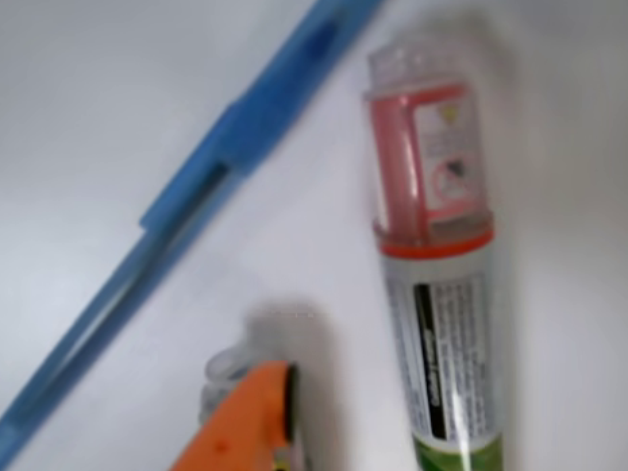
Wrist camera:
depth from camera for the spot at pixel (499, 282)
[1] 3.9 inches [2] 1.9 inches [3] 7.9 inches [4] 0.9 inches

[1]

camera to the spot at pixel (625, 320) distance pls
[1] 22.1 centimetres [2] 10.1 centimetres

[2]

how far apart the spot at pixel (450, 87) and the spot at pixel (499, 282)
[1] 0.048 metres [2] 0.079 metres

[1]

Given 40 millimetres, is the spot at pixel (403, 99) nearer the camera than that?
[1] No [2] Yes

[1]

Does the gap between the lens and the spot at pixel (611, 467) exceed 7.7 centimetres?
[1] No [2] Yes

[2]

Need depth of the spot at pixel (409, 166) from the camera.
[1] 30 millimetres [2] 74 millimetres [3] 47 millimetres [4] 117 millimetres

[2]

